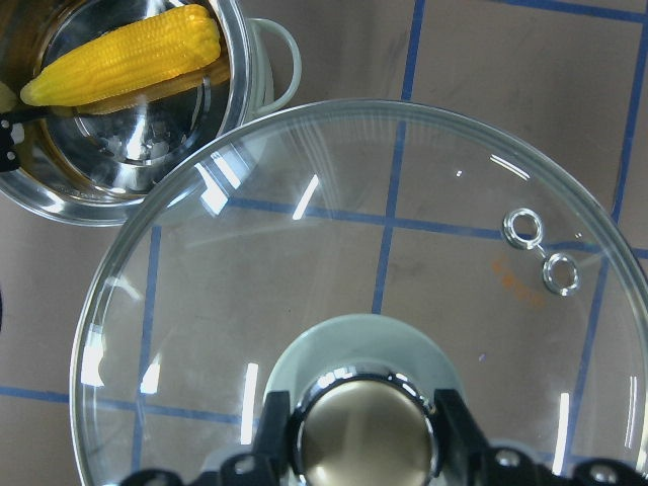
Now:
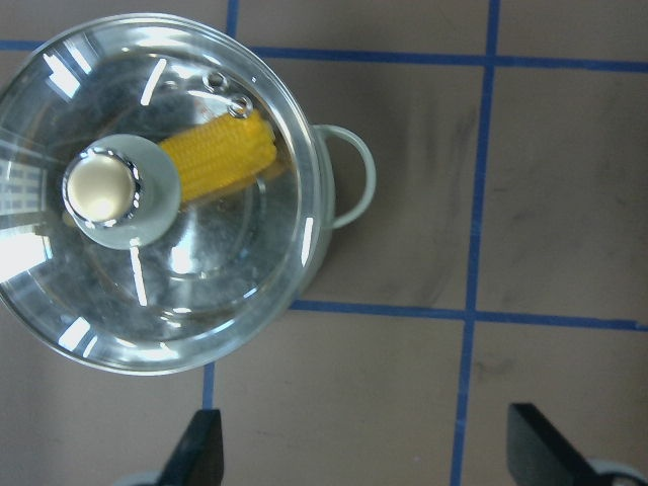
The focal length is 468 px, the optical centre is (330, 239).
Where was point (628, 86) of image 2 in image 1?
[542, 25]
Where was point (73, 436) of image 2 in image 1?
[23, 311]
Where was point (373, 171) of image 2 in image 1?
[299, 62]
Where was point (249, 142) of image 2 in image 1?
[195, 34]
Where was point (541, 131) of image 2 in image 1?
[463, 59]
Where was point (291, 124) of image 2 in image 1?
[229, 14]
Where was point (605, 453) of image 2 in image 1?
[497, 348]
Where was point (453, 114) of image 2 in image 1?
[387, 38]
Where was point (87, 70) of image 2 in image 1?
out of view
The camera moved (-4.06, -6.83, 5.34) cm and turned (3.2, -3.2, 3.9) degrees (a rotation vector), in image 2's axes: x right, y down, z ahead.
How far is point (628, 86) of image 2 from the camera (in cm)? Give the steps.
Match in image 1: (542, 25)
Lens distortion: small
With the camera's turn undone = (542, 25) rotated by (-3.2, 3.2, -3.9) degrees = (554, 36)
Disparity in x = 554 - 628 = -74 px
Pixels from centre = 554 - 330 = 224 px
Depth = (focal length * move right - pixels from centre * move ahead) / disparity = (468 * (-4.06) - 224 * 5.34) / (-74) = (-1900.08 - 1196.16) / (-74) = -3096.24 / (-74) = 41.8 cm
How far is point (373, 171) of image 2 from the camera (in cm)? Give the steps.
Match in image 1: (299, 62)
Lens distortion: small
With the camera's turn undone = (299, 62) rotated by (-3.2, 3.2, -3.9) degrees = (315, 93)
Disparity in y = 93 - 171 = -78 px
Pixels from centre = 93 - 239 = -146 px
Depth = (focal length * move down - pixels from centre * move ahead) / disparity = (468 * (-6.83) - (-146) * 5.34) / (-78) = (-3196.44 - (-779.64)) / (-78) = -2416.8 / (-78) = 31.0 cm
